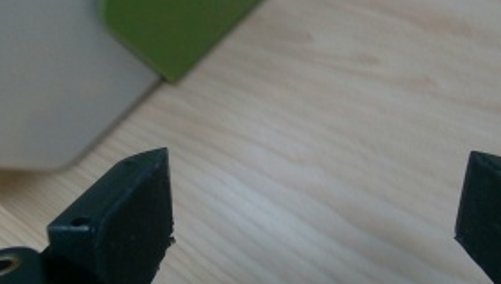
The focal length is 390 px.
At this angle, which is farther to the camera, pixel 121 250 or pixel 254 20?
pixel 254 20

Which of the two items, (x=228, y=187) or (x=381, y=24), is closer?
(x=228, y=187)

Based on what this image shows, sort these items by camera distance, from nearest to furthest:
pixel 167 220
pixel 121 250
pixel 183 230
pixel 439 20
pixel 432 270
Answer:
pixel 121 250
pixel 167 220
pixel 432 270
pixel 183 230
pixel 439 20

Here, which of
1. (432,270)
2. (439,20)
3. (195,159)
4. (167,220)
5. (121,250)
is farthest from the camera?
(439,20)

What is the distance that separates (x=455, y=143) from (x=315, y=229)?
0.095 m

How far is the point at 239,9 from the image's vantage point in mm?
281

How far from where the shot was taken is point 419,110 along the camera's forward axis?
0.226 meters

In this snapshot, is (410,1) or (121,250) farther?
(410,1)

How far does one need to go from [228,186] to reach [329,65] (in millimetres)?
109

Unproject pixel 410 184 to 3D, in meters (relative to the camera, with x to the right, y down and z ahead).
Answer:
(0.083, 0.022, 0.196)

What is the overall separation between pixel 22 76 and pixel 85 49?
32mm

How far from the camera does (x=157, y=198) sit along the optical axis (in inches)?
3.48

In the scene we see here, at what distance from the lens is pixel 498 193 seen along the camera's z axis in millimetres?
79

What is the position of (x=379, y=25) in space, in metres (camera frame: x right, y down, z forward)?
(0.093, -0.083, 0.278)

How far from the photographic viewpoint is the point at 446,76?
0.792 feet

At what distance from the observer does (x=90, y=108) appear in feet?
0.708

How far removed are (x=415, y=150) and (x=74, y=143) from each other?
0.609 ft

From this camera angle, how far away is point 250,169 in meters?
0.210

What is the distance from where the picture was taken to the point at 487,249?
8.3 centimetres

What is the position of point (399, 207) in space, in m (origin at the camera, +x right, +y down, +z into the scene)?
(0.074, 0.033, 0.188)

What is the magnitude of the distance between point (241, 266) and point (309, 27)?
18.0 cm

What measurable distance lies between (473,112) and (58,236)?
228 mm

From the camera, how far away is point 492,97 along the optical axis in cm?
22.7
